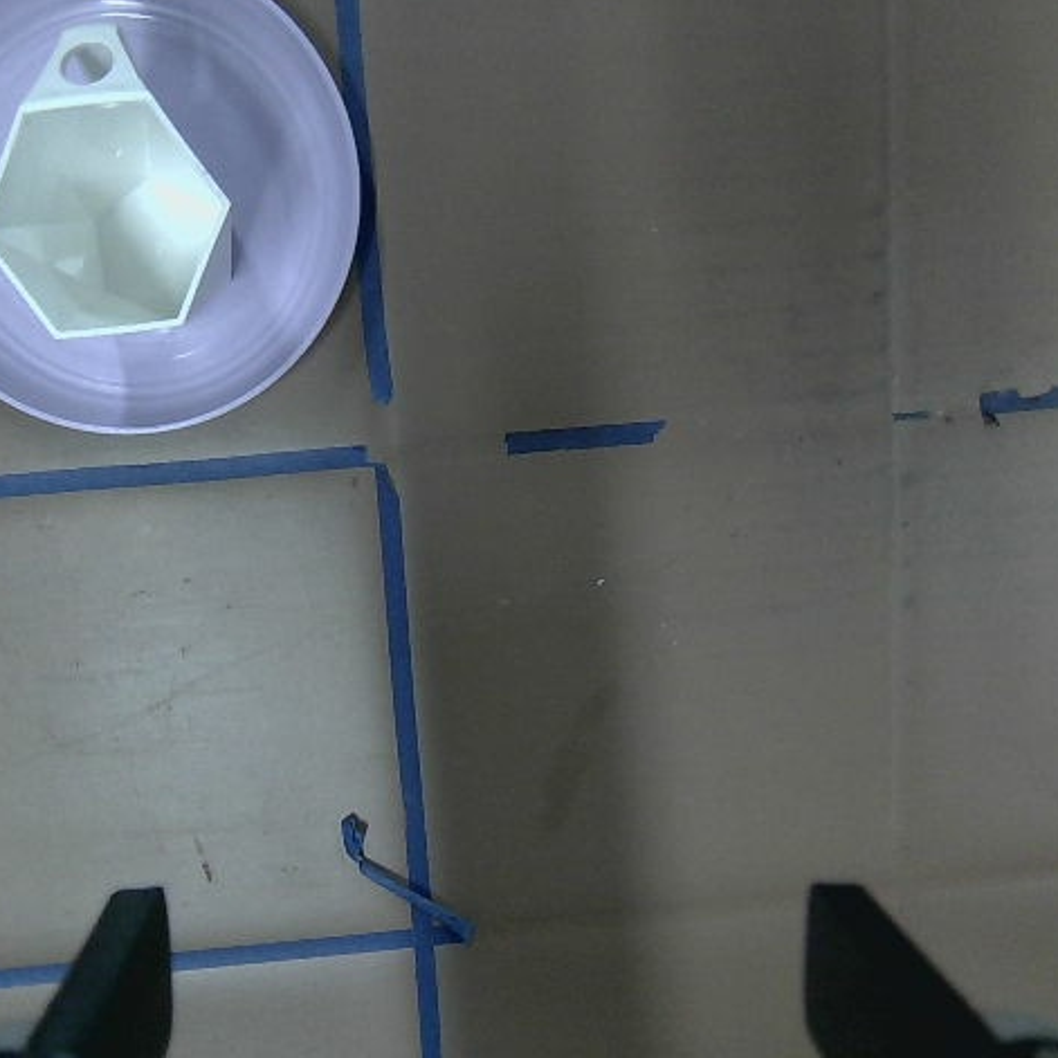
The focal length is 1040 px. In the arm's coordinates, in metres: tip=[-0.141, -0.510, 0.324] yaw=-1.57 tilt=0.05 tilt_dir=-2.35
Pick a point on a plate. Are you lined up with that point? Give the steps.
Plate: at (286, 322)
Where the gripper would land: (412, 545)
Gap right in the image ~ -0.055 m
Gap up in the image ~ 0.103 m
Image right, in the arm's axes = (cos(yaw), sin(yaw)) = (cos(-1.57), sin(-1.57)) = (0.001, -1.000)
Image up, in the arm's axes = (-sin(yaw), cos(yaw)) = (1.000, 0.001)
Move = gap right * image right + gap up * image up = -0.055 * (0.001, -1.000) + 0.103 * (1.000, 0.001) = (0.103, 0.055) m
Target = tip + move = (-0.141, -0.510) + (0.103, 0.055) = (-0.038, -0.455) m
Distance to move = sqrt(0.103**2 + 0.055**2) = 0.117 m
Lined up (within 0.02 m)? 0.117 >= 0.02, so no
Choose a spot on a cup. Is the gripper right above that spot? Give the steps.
Cup: at (104, 216)
Where the gripper would land: (412, 545)
Gap right in the image ~ -0.132 m
Gap up in the image ~ 0.148 m
Image right, in the arm's axes = (cos(yaw), sin(yaw)) = (cos(-1.57), sin(-1.57)) = (0.001, -1.000)
Image up, in the arm's axes = (-sin(yaw), cos(yaw)) = (1.000, 0.001)
Move = gap right * image right + gap up * image up = -0.132 * (0.001, -1.000) + 0.148 * (1.000, 0.001) = (0.148, 0.132) m
Target = tip + move = (-0.141, -0.510) + (0.148, 0.132) = (0.007, -0.378) m
Distance to move = sqrt(0.148**2 + 0.132**2) = 0.198 m
Lined up (within 0.02 m)? 0.198 >= 0.02, so no
